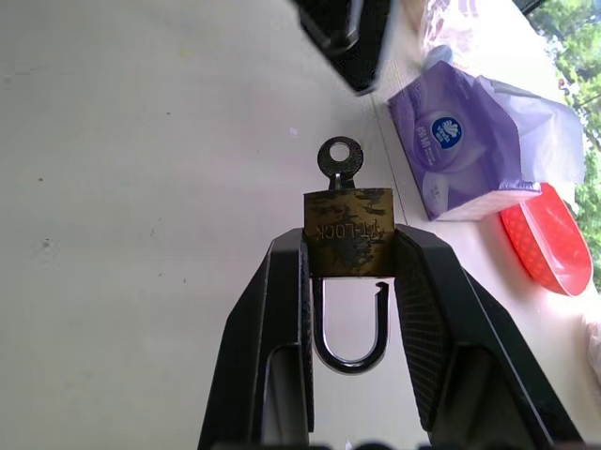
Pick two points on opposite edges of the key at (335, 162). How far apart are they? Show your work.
Actual size ≈ 1.3 cm
Endpoints: (317, 164), (362, 161)
Apparent size = √((362 − 317)² + (164 − 161)²) = 45 px
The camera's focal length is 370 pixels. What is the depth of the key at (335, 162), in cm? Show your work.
Depth = focal length × actual size / apparent size = 370 × 1.3 / 45 = 10.7 cm
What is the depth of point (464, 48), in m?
0.368
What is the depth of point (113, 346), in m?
0.143
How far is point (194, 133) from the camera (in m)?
0.200
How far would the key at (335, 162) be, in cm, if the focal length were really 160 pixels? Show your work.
Depth = focal length × actual size / apparent size = 160 × 1.3 / 45 = 4.6 cm
